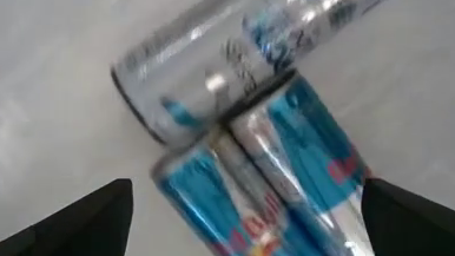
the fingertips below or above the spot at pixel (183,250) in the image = above
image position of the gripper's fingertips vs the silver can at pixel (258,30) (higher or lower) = lower
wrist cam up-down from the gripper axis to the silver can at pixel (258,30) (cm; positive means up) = 4
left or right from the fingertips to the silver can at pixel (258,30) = right
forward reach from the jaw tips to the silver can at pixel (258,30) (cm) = 9
